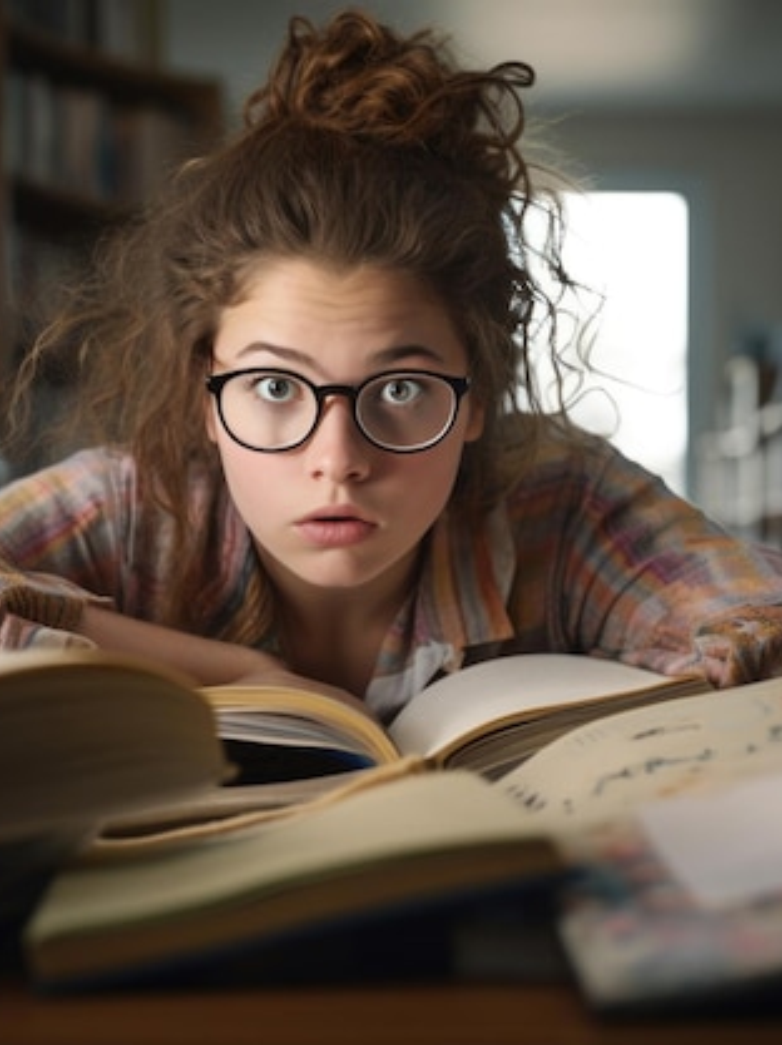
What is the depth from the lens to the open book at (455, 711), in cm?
72.6
